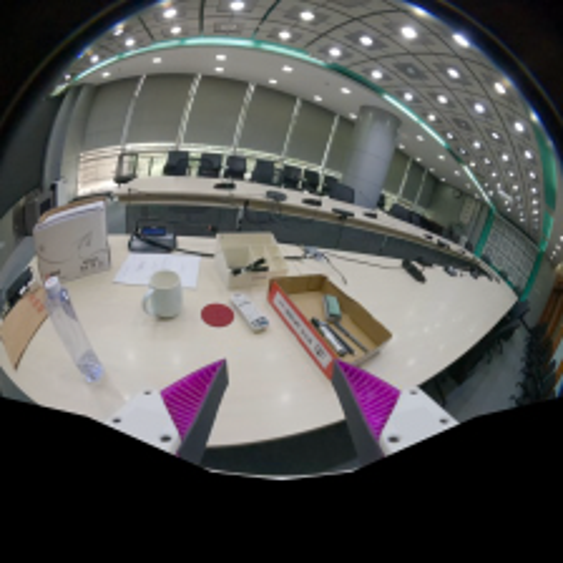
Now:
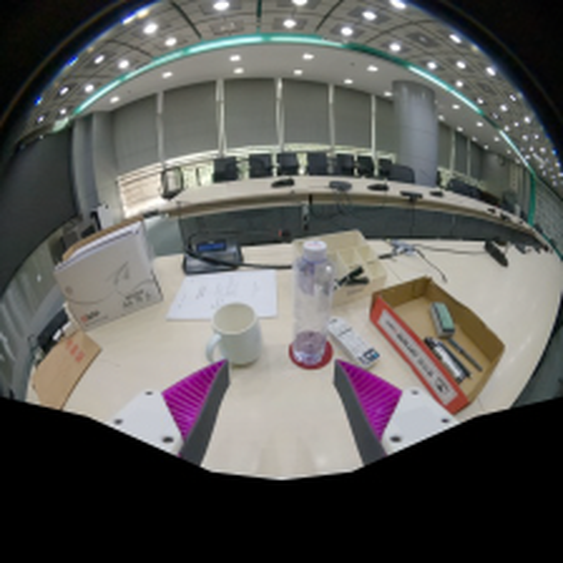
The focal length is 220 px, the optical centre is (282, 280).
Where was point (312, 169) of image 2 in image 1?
[257, 176]
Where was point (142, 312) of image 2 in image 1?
[93, 276]
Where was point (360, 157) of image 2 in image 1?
[307, 171]
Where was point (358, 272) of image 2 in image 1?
[260, 262]
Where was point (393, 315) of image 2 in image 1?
[285, 297]
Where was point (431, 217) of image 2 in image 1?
[360, 235]
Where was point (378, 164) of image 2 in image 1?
[323, 181]
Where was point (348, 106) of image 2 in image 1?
[309, 122]
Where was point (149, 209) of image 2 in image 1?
[101, 191]
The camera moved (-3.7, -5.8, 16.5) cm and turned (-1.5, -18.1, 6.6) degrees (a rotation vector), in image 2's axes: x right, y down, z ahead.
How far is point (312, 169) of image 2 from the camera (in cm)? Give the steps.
Match in image 1: (257, 176)
Lens distortion: too large to triangulate
Estimated depth ~ 429.4 cm
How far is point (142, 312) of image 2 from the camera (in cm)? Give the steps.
Match in image 1: (93, 276)
Lens distortion: too large to triangulate
Estimated depth ~ 52.6 cm
